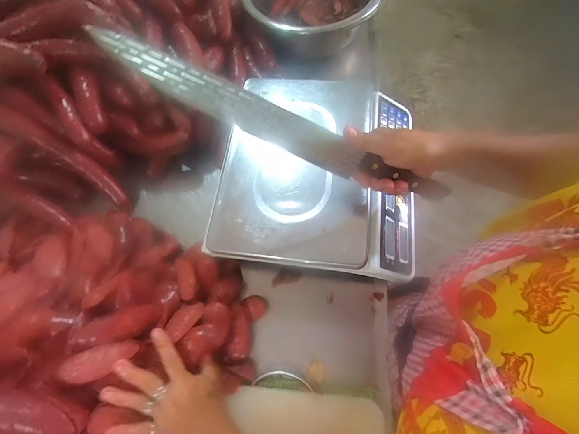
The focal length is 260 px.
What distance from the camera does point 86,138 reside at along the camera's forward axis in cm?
42.9

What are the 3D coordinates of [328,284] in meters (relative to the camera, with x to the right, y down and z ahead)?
(0.066, 0.113, 0.434)

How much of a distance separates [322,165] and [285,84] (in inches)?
8.85

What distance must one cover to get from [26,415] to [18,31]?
1.721 ft

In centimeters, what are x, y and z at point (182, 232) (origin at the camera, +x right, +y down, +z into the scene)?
(-20.3, 2.8, 48.8)

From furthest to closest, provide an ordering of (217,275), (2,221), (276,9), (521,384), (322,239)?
(276,9) → (2,221) → (217,275) → (322,239) → (521,384)

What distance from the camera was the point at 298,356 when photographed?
0.403 m

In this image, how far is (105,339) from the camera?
327 mm

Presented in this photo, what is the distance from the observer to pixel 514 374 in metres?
0.172

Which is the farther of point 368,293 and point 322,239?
point 368,293

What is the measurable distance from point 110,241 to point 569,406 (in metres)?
0.554

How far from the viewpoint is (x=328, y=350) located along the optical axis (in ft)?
1.331

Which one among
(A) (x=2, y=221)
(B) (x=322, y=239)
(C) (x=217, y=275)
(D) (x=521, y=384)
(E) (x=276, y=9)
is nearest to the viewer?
(D) (x=521, y=384)

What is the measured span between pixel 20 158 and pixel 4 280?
20.4cm

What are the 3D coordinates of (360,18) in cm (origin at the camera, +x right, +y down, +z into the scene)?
(14.2, -40.0, 51.9)

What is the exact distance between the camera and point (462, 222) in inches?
55.51

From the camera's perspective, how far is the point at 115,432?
11.65 inches

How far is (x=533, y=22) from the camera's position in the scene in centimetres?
34.7

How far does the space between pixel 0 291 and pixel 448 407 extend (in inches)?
21.75

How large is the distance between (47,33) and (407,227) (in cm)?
64.5

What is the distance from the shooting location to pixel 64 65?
40.0cm

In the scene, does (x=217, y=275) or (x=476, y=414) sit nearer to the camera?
(x=476, y=414)

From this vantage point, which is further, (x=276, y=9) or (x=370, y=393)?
(x=276, y=9)
